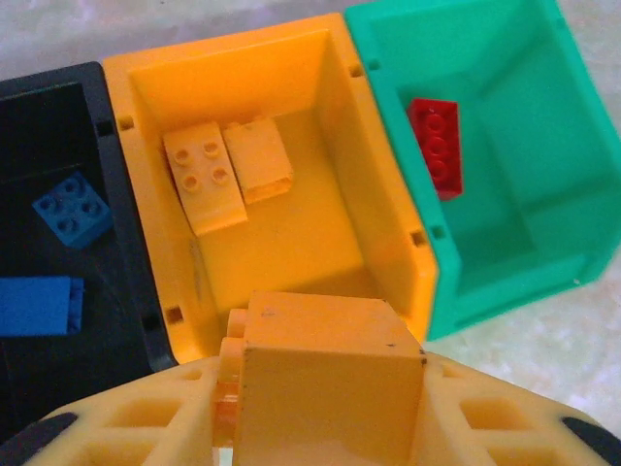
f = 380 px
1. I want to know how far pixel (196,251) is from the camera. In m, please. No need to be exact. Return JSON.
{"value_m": 0.22}
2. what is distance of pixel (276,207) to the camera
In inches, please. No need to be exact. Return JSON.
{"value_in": 10}
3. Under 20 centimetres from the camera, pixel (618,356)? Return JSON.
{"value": false}
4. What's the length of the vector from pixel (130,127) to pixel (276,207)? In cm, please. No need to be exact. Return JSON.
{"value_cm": 10}
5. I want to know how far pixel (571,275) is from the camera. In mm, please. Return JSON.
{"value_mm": 228}
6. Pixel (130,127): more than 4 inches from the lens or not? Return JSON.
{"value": true}
